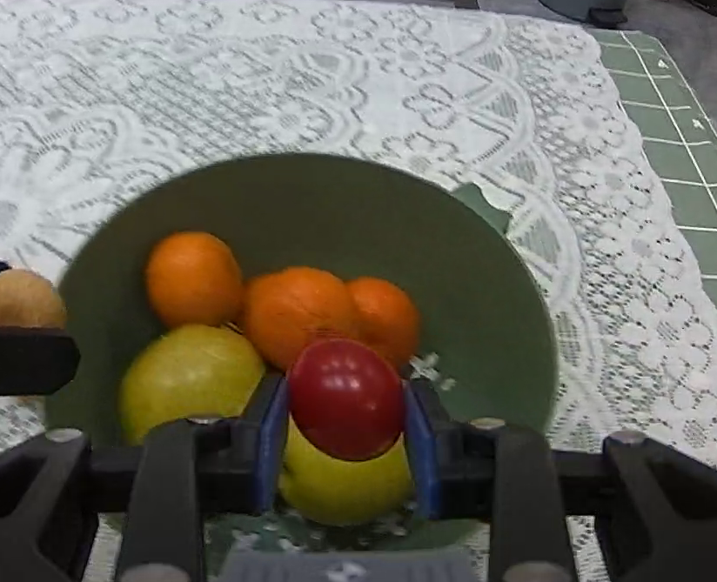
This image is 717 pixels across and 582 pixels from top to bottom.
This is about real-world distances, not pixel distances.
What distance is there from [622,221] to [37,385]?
37.3 cm

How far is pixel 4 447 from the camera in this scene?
0.275m

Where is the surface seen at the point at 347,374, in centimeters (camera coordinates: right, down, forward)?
(-0.2, 1.9, 14.5)

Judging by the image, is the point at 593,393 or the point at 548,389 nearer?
the point at 548,389

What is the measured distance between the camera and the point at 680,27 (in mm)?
1557

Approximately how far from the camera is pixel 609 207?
0.418 metres

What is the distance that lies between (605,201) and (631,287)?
0.079 meters

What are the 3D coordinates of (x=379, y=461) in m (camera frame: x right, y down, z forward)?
(0.008, 0.063, 0.237)

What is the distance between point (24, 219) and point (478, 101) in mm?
337

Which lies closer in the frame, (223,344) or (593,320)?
(223,344)

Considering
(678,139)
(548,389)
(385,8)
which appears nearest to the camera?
(548,389)

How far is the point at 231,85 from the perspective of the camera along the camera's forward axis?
47.0cm

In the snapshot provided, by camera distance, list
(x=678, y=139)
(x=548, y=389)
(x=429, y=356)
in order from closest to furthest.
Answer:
(x=548, y=389) → (x=429, y=356) → (x=678, y=139)

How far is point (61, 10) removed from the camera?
0.540m

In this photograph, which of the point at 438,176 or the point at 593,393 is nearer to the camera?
the point at 593,393

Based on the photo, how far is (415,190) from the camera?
295 millimetres

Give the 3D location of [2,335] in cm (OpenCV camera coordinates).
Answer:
(-8.2, 1.2, 13.5)

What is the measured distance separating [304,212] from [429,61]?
268 millimetres

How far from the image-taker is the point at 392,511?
26.8 centimetres

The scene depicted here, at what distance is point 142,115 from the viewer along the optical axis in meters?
0.441

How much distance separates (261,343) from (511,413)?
0.342ft

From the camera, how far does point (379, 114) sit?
461 mm
